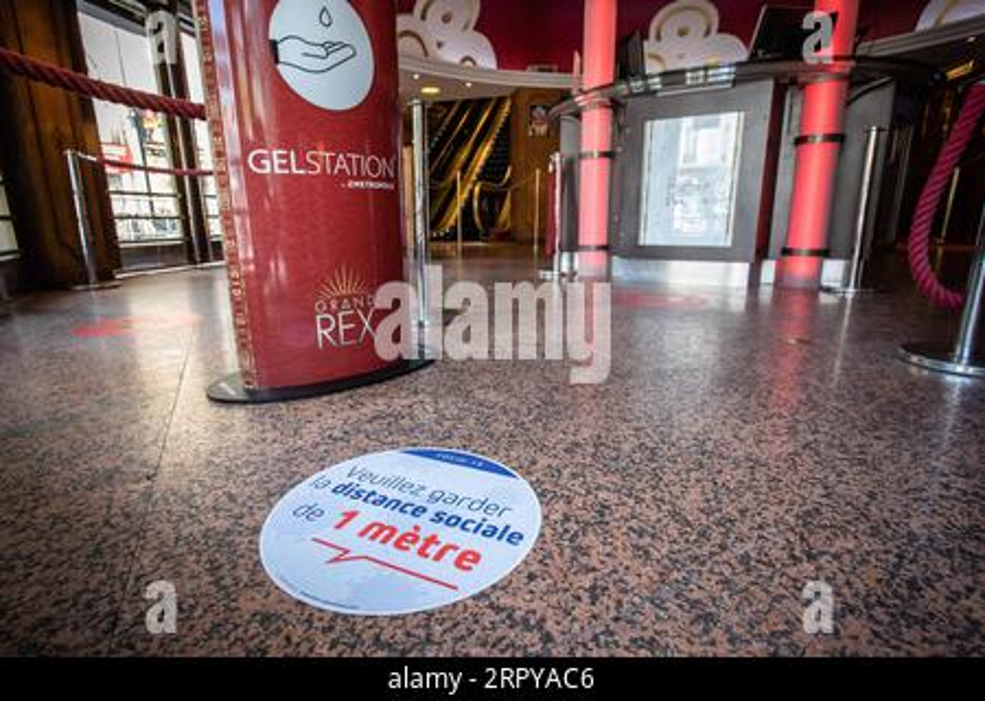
spatial distance the metal barrier post near (x=421, y=207) to the surface at (x=379, y=307) = 75 centimeters
viewer distance to the metal barrier post near (x=421, y=207) = 244 centimeters
distance from the surface at (x=346, y=222) to the surface at (x=353, y=84) = 38 centimeters
